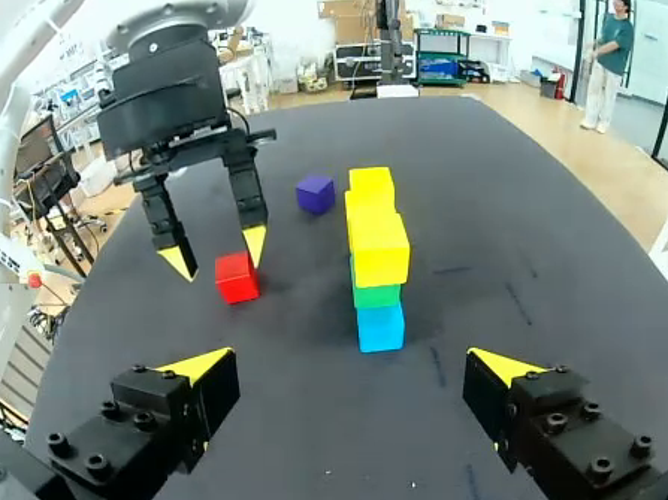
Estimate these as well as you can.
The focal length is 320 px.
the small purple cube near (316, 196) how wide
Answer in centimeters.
4.2

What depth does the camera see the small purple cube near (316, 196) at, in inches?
12.9

